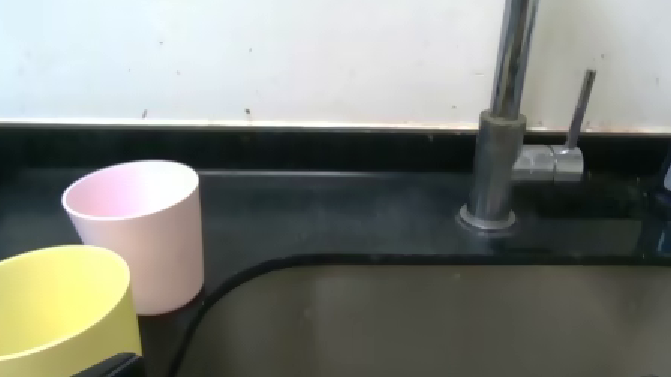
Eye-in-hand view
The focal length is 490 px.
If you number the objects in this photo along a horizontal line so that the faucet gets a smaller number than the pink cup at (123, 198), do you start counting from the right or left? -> right
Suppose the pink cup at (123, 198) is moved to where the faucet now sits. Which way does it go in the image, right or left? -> right
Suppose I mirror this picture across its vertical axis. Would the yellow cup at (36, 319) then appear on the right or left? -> right
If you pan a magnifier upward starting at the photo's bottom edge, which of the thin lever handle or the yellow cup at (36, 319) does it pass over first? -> the yellow cup
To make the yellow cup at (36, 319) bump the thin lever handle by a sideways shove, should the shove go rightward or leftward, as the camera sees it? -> rightward
